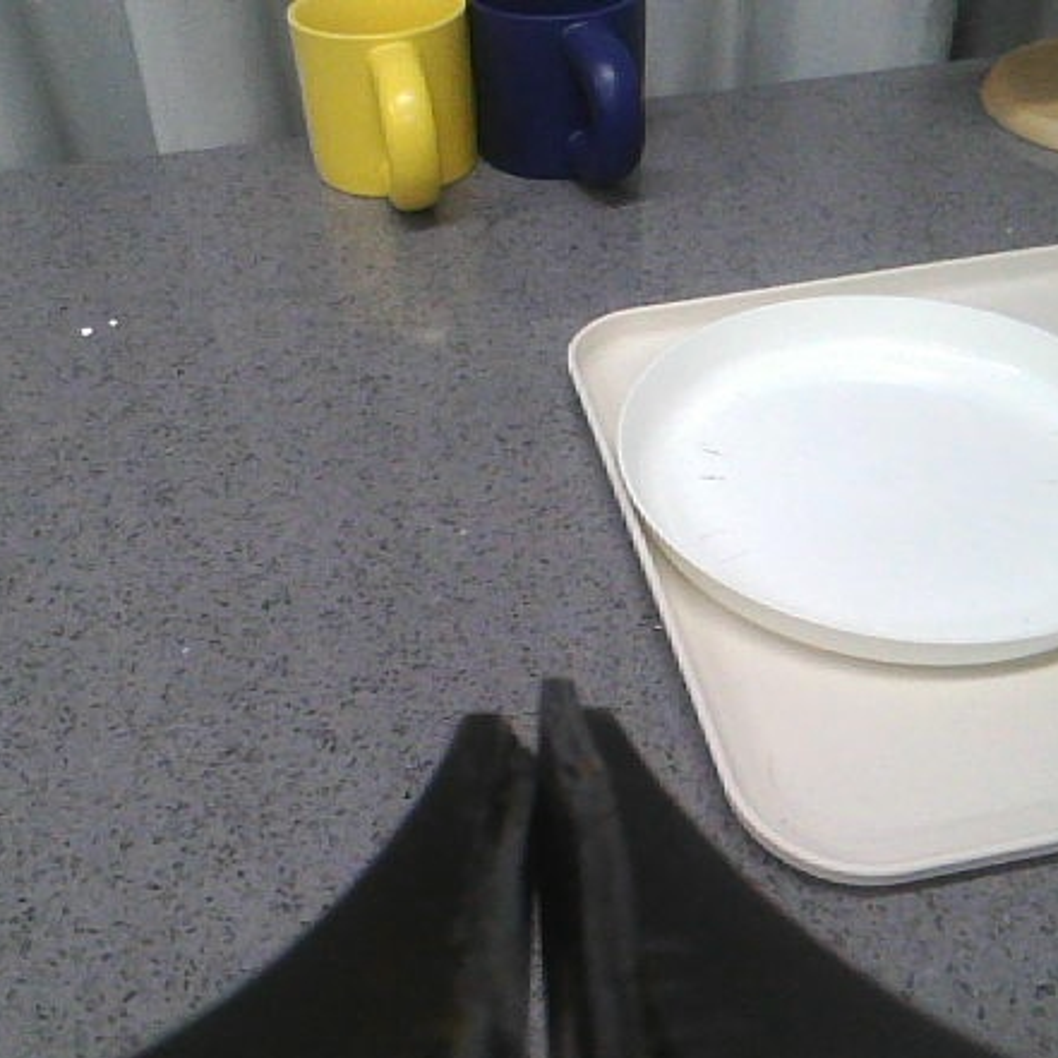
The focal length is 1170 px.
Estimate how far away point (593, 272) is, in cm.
52.8
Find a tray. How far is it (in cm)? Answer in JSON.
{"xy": [874, 773], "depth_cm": 31.8}
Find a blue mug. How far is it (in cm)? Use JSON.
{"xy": [555, 61], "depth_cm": 55.7}
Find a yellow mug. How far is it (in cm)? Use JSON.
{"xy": [382, 65], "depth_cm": 53.7}
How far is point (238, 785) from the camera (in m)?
0.325
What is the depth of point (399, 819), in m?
0.314
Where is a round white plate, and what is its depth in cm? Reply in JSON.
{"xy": [905, 481], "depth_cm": 40.4}
